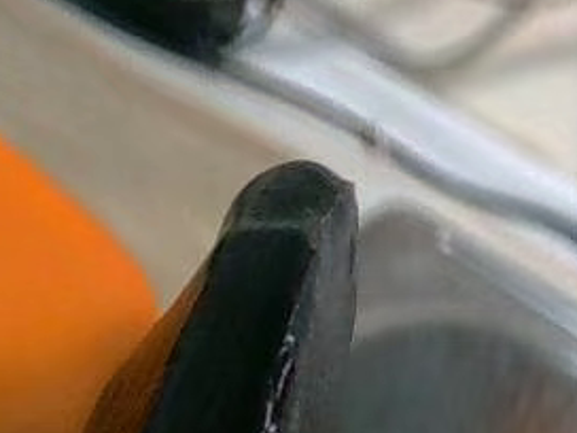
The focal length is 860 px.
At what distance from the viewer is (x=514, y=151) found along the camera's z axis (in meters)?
0.46

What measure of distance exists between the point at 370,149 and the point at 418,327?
14.8cm

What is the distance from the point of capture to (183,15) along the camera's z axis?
1.486 ft

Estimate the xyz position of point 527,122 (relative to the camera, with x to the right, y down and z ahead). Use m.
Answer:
(0.132, -0.052, 0.455)

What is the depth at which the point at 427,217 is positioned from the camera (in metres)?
0.41

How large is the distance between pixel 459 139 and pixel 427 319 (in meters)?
0.16

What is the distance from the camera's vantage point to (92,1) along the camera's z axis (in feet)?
1.51

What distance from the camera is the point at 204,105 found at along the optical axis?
406 millimetres

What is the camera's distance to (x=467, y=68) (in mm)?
461

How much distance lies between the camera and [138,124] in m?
0.36

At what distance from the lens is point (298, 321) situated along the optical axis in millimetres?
68

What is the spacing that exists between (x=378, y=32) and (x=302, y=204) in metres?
0.41

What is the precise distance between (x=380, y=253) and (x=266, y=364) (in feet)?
0.97

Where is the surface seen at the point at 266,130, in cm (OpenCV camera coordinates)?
(-1.0, -4.2, 41.5)

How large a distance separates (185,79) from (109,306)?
0.729 ft

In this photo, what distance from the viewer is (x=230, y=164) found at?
0.36 m

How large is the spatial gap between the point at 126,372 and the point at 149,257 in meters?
0.20

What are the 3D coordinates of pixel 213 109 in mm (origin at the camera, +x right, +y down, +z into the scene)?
(-34, -51, 406)
